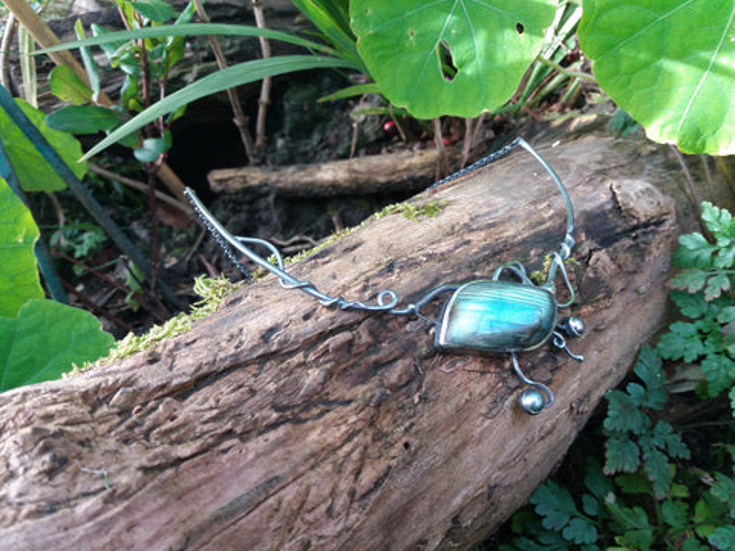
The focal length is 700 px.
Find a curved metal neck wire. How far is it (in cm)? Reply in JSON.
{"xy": [389, 294], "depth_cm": 24.1}
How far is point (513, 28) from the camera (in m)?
0.280
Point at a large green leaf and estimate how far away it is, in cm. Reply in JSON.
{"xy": [219, 86], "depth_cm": 29.9}
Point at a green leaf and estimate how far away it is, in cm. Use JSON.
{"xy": [189, 32], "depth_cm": 28.9}
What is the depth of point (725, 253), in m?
0.271
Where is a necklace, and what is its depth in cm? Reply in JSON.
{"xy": [467, 303], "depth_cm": 23.7}
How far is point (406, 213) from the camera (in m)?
0.281
